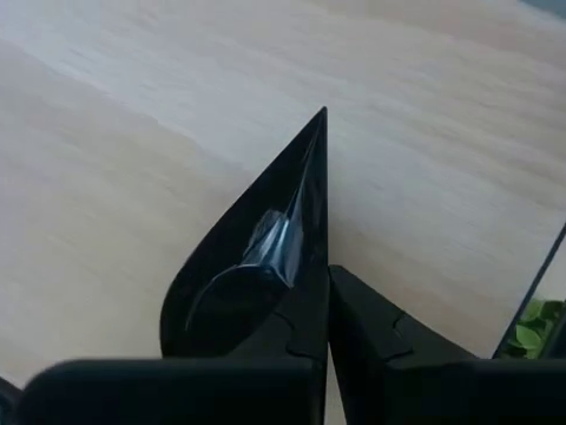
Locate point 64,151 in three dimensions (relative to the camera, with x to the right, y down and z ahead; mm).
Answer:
(-78, -22, 138)

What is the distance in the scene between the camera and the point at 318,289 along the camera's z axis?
8.8 centimetres

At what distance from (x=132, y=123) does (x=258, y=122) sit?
4.5cm

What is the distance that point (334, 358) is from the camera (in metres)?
0.093

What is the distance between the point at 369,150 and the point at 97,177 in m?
0.094

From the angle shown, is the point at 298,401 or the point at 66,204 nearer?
the point at 298,401

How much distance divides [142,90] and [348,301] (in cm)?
10.2

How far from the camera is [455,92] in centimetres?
11.7

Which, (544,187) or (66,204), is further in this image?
(66,204)

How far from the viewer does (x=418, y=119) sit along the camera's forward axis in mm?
119

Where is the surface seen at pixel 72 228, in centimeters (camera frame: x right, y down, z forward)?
(-7.4, 0.6, 13.6)

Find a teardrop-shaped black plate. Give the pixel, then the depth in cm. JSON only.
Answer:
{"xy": [255, 255], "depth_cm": 10.5}

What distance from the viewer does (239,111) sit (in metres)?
0.128

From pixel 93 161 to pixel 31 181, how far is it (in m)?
0.026

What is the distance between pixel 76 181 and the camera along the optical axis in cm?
13.7

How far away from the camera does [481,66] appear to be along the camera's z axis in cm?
11.7

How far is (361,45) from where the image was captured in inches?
4.81

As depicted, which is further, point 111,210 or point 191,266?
point 111,210
